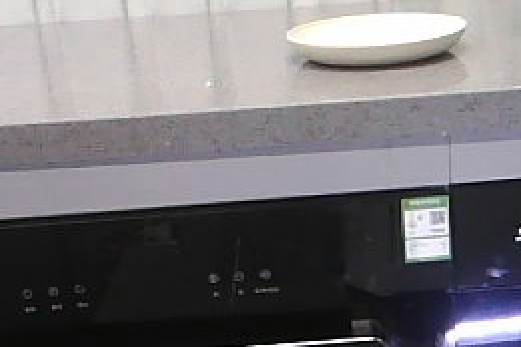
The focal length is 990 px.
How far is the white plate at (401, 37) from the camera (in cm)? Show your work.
Physical size ≈ 17.3 cm
Edges: (293, 45), (461, 34)
Size in the image = √((461 - 293)² + (45 - 34)²) = 168 px
Depth = focal length × physical size / size in the image = 990 × 17.3 / 168 = 101.9 cm
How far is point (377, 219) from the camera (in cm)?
93.5
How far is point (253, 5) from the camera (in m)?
1.488
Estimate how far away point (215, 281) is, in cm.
94.3
